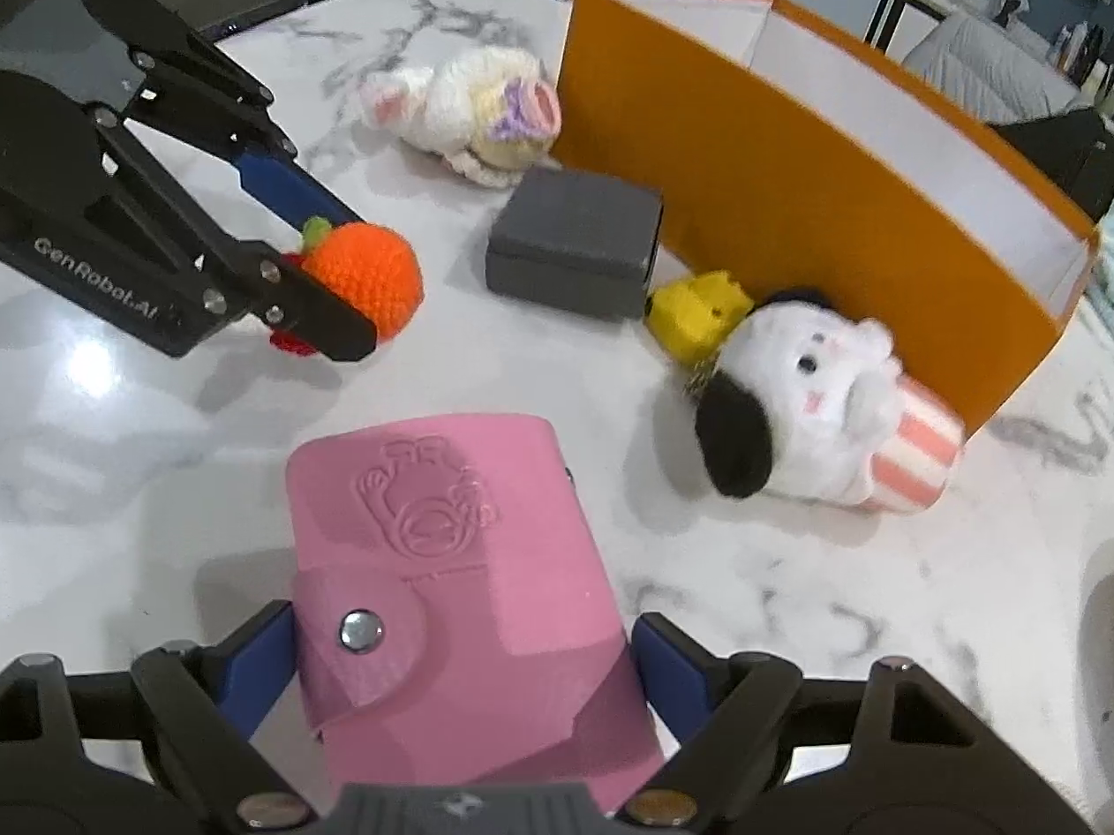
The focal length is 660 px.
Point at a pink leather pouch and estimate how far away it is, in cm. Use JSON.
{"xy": [482, 661], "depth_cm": 12.2}
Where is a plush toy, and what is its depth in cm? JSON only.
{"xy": [487, 111], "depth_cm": 30.2}
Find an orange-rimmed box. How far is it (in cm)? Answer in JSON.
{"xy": [796, 155], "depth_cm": 23.9}
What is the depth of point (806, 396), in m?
0.211
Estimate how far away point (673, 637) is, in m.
0.118
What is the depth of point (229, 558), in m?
0.223
